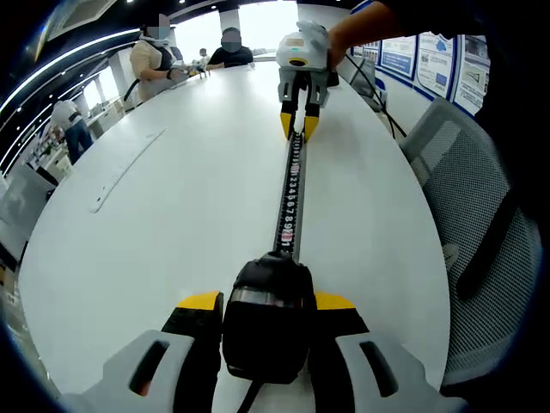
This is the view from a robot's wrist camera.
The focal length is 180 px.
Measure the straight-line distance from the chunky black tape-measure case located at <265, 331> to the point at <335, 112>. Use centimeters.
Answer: 49.8 cm
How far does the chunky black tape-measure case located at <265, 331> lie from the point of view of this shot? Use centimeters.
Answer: 7.1 cm
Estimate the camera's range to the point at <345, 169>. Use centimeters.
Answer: 26.4 cm
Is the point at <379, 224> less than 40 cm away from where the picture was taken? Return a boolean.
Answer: True
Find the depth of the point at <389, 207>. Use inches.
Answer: 8.4 in
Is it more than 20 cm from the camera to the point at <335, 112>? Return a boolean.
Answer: True
